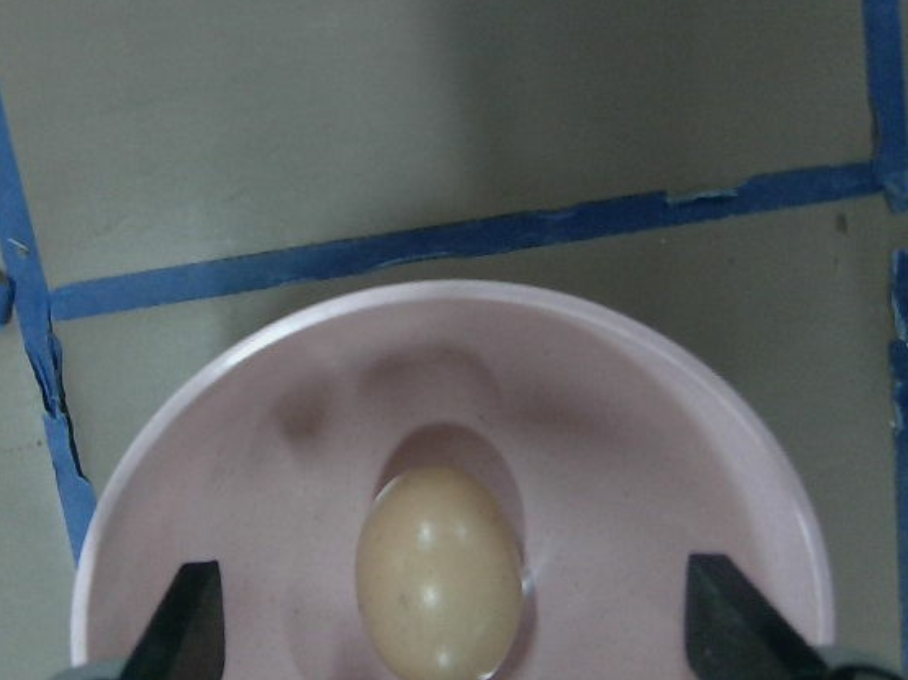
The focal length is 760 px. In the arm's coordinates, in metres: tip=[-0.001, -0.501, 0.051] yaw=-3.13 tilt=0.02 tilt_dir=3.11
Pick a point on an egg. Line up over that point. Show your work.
Egg: at (437, 572)
Going straight down, the gripper lands at: (440, 535)
Offset right in the image ≈ -0.001 m
Offset up in the image ≈ -0.009 m
Image right, in the arm's axes = (cos(yaw), sin(yaw)) = (cos(-3.13), sin(-3.13)) = (-1.000, -0.012)
Image up, in the arm's axes = (-sin(yaw), cos(yaw)) = (0.012, -1.000)
Move = offset right · image right + offset up · image up = -0.001 · (-1.000, -0.012) + (-0.009) · (0.012, -1.000) = (0.001, 0.009) m
Goal = tip + move = (-0.001, -0.501) + (0.001, 0.009) = (0.000, -0.492) m
Length of the move = √(0.001² + 0.009²) = 0.009 m
Already lined up (within 0.02 m)? 0.009 < 0.02, so yes
